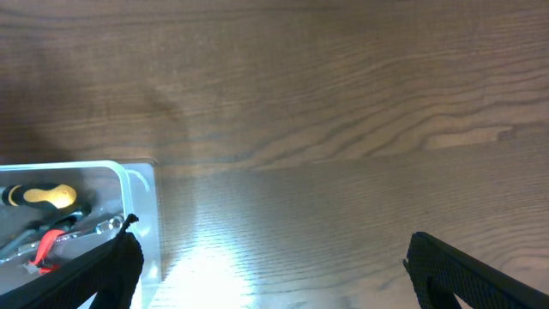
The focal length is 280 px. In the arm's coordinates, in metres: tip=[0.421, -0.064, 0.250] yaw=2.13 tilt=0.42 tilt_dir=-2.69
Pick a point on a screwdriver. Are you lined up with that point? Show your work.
Screwdriver: at (46, 196)
Spot straight below the gripper: (262, 178)
Gap right in the image ≈ -0.248 m
Gap up in the image ≈ -0.021 m
Image right, in the arm's axes = (cos(yaw), sin(yaw)) = (cos(2.13), sin(2.13)) = (-0.531, 0.848)
Image up, in the arm's axes = (-sin(yaw), cos(yaw)) = (-0.848, -0.531)
Move = gap right · image right + gap up · image up = -0.248 · (-0.531, 0.848) + (-0.021) · (-0.848, -0.531) = (0.149, -0.199) m
Goal = tip + move = (0.421, -0.064) + (0.149, -0.199) = (0.570, -0.263) m
Length of the move = √(0.149² + (-0.199)²) = 0.249 m
Lined up (within 0.02 m)? 0.249 ≥ 0.02, so no
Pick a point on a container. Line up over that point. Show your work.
Container: at (117, 185)
Spot straight below the gripper: (262, 178)
Gap right in the image ≈ -0.183 m
Gap up in the image ≈ -0.011 m
Image right, in the arm's axes = (cos(yaw), sin(yaw)) = (cos(2.13), sin(2.13)) = (-0.531, 0.848)
Image up, in the arm's axes = (-sin(yaw), cos(yaw)) = (-0.848, -0.531)
Move = gap right · image right + gap up · image up = -0.183 · (-0.531, 0.848) + (-0.011) · (-0.848, -0.531) = (0.107, -0.149) m
Goal = tip + move = (0.421, -0.064) + (0.107, -0.149) = (0.528, -0.213) m
Length of the move = √(0.107² + (-0.149)²) = 0.183 m
Lined up before the move (within 0.02 m)? 0.183 ≥ 0.02, so no
